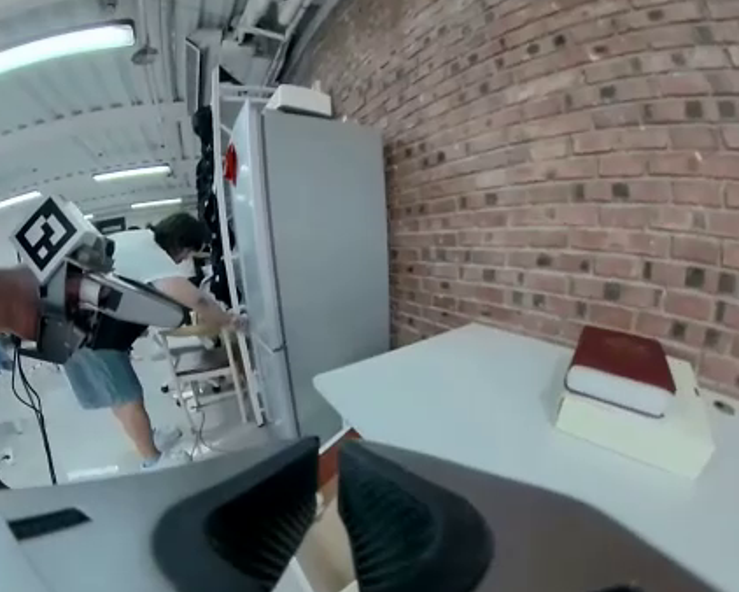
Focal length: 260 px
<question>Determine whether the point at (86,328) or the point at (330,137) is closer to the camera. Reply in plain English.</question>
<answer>Of the point at (330,137) and the point at (86,328), the one nearer the lens is the point at (86,328).</answer>
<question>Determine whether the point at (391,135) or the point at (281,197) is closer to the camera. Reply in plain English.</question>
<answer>Of the point at (281,197) and the point at (391,135), the one nearer the lens is the point at (281,197).</answer>
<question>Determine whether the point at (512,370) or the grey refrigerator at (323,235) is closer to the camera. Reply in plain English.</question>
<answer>Of the grey refrigerator at (323,235) and the point at (512,370), the one nearer the lens is the point at (512,370).</answer>
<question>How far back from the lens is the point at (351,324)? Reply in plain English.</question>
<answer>The point at (351,324) sits 1.061 meters from the camera.</answer>
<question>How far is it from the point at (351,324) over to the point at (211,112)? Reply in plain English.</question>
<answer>The segment joining the point at (351,324) and the point at (211,112) has a length of 1.271 meters.</answer>
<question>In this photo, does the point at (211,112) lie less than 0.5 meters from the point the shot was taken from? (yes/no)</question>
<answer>No</answer>
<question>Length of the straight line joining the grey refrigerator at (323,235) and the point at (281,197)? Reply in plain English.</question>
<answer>The vector from the grey refrigerator at (323,235) to the point at (281,197) has a length of 0.201 meters.</answer>
